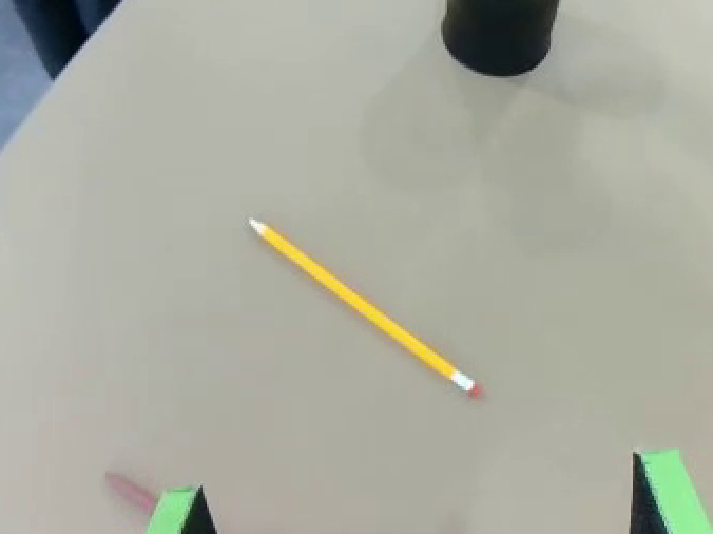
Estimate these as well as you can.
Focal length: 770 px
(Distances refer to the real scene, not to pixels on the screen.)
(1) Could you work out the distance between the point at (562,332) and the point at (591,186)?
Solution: 0.107 m.
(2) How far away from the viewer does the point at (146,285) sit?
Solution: 0.488 m.
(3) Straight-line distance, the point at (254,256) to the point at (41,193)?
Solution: 0.169 m.
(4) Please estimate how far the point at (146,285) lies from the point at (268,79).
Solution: 0.174 m.
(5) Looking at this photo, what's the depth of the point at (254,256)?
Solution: 0.492 m.
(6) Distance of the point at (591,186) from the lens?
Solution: 0.501 m.
